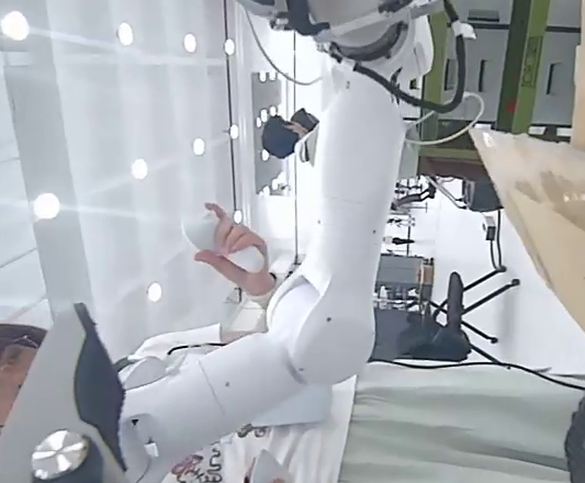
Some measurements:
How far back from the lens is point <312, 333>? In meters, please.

0.535

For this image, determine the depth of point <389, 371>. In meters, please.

0.755

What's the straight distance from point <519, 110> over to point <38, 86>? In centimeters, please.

411.5

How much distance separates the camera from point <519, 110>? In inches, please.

67.8

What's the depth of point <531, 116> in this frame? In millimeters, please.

1888

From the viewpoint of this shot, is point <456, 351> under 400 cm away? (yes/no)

yes

